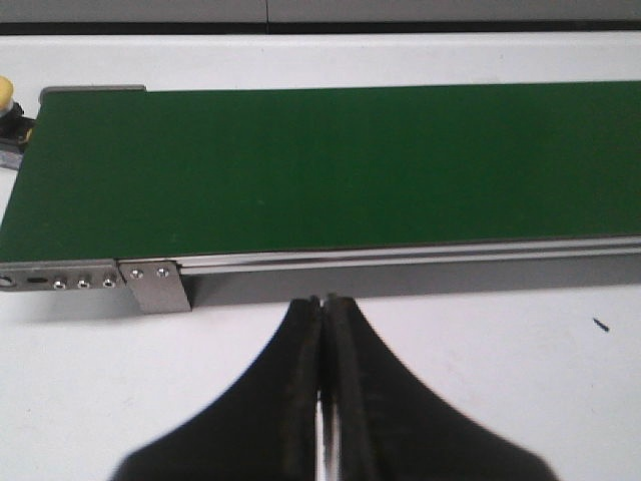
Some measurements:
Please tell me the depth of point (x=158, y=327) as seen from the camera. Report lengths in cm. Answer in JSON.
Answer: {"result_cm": 34.8}
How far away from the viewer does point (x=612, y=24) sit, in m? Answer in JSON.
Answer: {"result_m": 0.584}
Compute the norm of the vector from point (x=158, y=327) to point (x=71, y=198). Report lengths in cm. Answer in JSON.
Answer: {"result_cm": 10.5}
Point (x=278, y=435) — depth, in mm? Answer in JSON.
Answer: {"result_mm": 64}
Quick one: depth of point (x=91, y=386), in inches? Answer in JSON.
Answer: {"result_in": 12.7}
